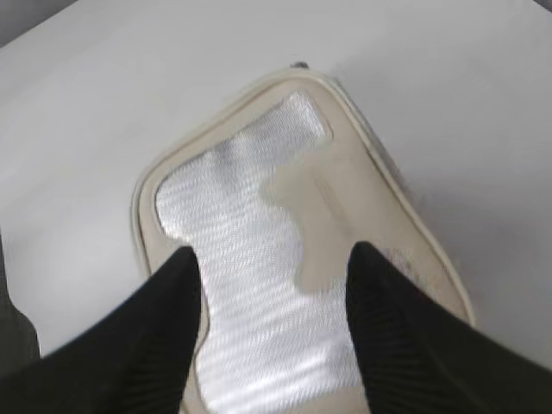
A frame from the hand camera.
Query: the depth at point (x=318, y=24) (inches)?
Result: 18.8 inches.
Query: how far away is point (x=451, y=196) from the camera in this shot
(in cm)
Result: It's about 36.9 centimetres away.
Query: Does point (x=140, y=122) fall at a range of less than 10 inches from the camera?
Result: no
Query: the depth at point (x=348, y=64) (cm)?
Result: I'd say 45.0 centimetres.
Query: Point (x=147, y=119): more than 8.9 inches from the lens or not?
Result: yes
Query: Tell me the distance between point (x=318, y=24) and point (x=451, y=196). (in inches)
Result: Somewhere around 9.6 inches.
